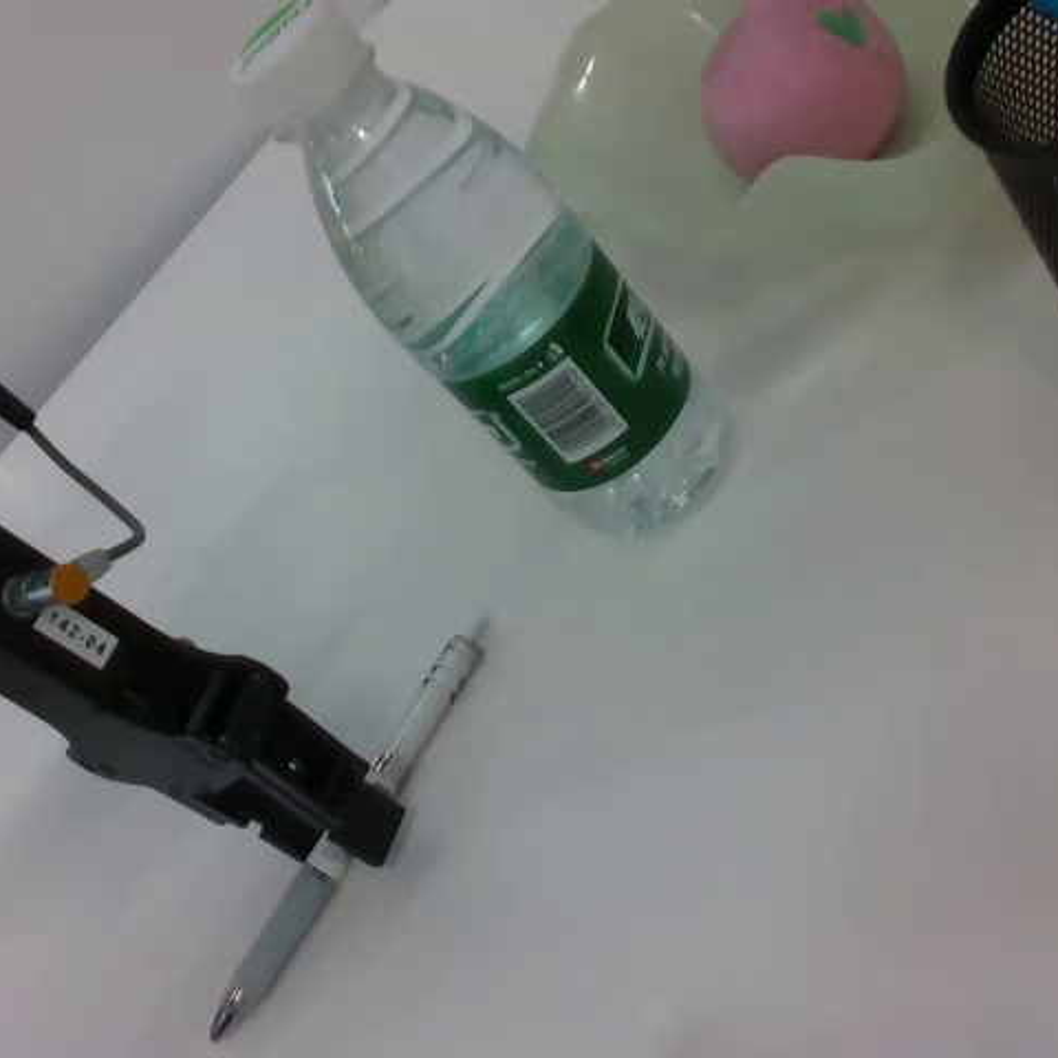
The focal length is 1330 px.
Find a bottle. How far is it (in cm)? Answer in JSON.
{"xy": [450, 236], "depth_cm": 34.1}
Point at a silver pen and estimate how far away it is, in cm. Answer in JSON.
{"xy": [314, 882], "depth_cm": 39.4}
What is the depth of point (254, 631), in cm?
52.0
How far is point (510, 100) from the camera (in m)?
0.671
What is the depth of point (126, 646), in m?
0.337
